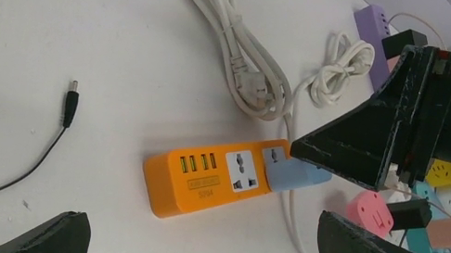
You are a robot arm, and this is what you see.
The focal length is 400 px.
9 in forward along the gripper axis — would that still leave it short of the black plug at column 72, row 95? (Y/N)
N
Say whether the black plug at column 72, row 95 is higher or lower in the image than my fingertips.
higher
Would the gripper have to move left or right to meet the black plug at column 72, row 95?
left
